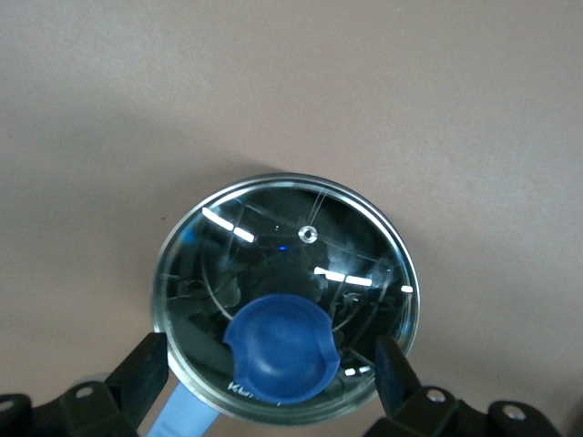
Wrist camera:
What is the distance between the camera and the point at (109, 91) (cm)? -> Approximately 28.3 cm.
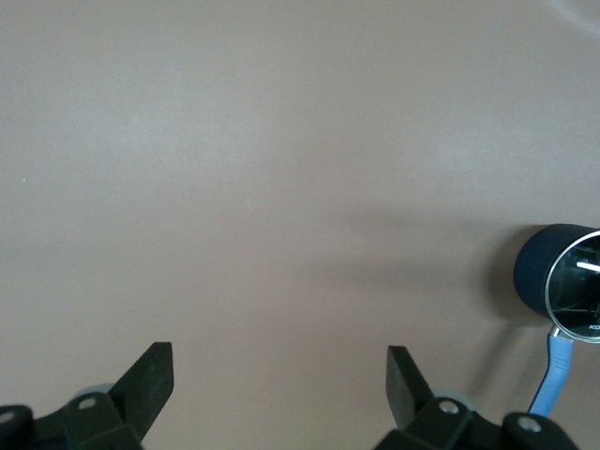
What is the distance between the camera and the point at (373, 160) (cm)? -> Approximately 57.7 cm.
